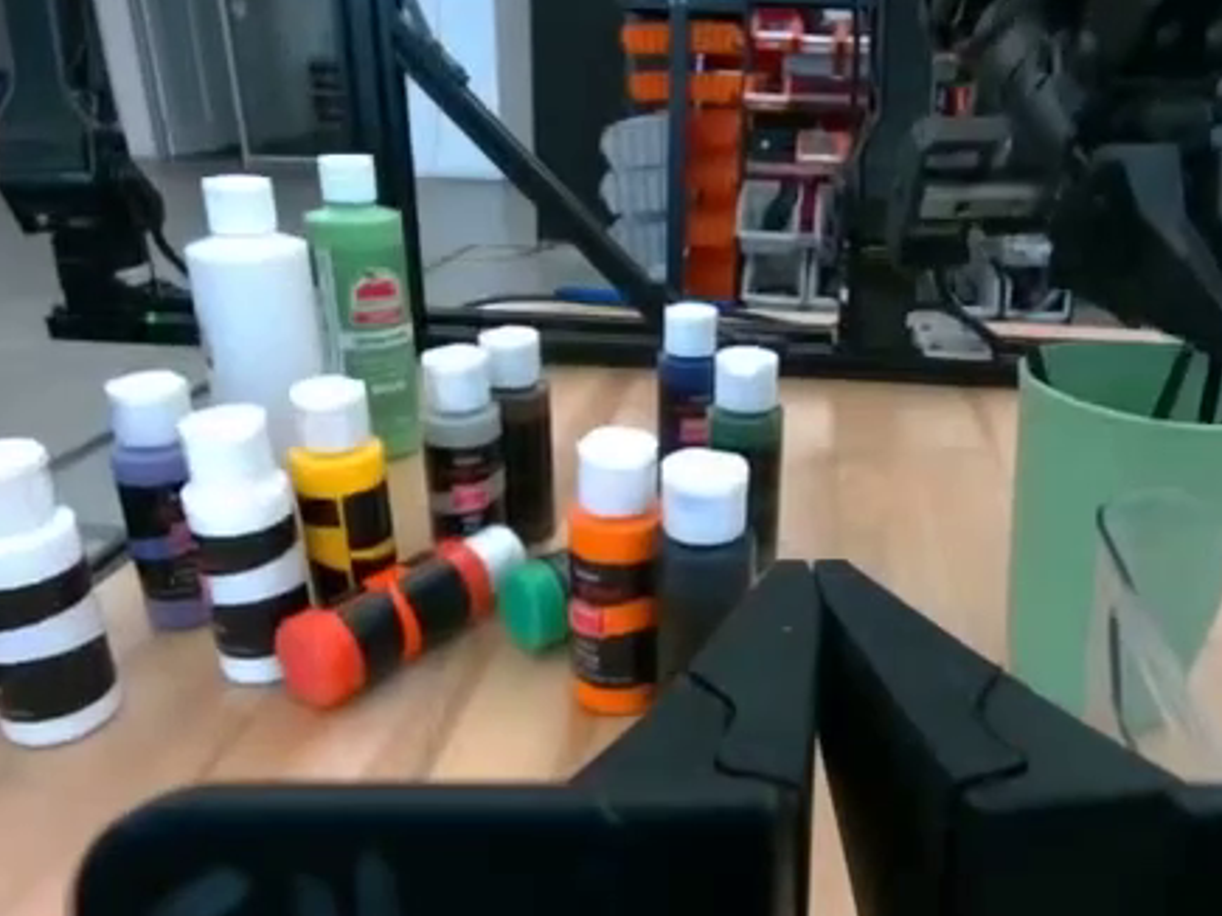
The orange bottle at (616, 450) width? Tell me briefly.
=> Maybe 2.7 cm.
Guess the length of the orange bottle at (616, 450). Tell me briefly.
=> Approximately 10.1 cm.
Checking: how far is the green cup at (1102, 450) from my camera right now? Tell me briefly.
=> I'd estimate 27.1 cm.
What's the camera depth reading for the orange bottle at (616, 450)? Tell me briefly.
=> It's 29.2 cm away.
